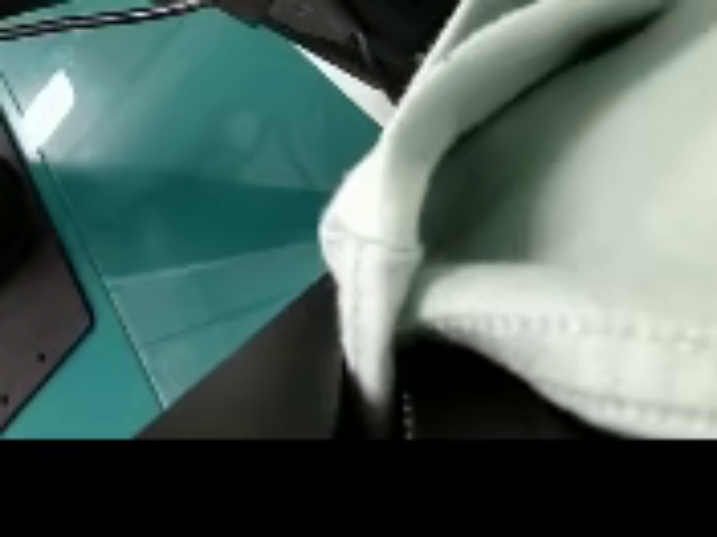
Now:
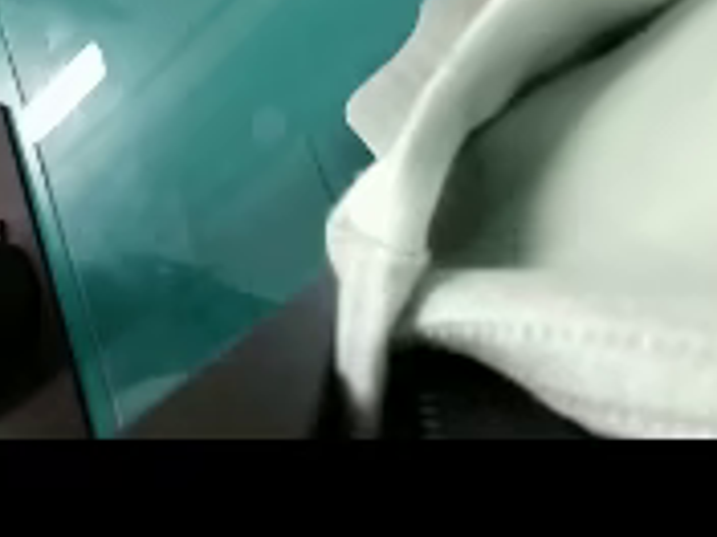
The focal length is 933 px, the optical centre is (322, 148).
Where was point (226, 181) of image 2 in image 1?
[155, 63]
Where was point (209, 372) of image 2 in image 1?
on the gripper
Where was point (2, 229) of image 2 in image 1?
out of view
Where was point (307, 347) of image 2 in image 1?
on the gripper
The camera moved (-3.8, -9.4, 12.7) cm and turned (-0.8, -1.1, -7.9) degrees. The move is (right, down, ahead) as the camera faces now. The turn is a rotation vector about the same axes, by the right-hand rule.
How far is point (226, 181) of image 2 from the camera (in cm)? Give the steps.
Same point in image 1: (155, 63)
Lens distortion: small
Without the rotation = (155, 63) rotated by (0.8, 1.1, 7.9) degrees = (187, 29)
Shift in y = 29 - 181 = -152 px
Pixels from centre = 29 - 148 = -119 px
Depth = (focal length * move down - pixels from centre * move ahead) / shift = (933 * (-9.4) - (-119) * 12.7) / (-152) = (-8770.2 - (-1511.3)) / (-152) = -7258.9 / (-152) = 47.8 cm
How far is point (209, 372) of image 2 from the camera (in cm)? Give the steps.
Same point in image 1: it moves with the camera, so can't triangulate
Depth ≈ 12.2 cm
